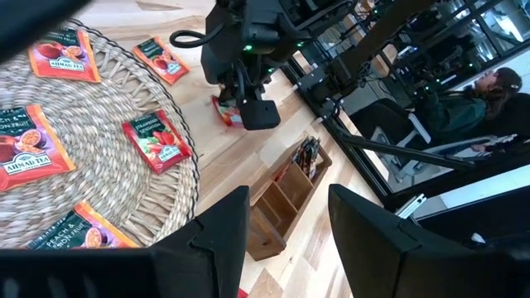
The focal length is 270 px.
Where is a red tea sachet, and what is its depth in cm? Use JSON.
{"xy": [151, 132], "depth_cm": 34.2}
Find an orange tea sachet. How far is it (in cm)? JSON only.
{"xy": [61, 55], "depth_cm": 30.8}
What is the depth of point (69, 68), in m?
0.308
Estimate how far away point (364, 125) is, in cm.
198.5
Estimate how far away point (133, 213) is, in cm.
29.0
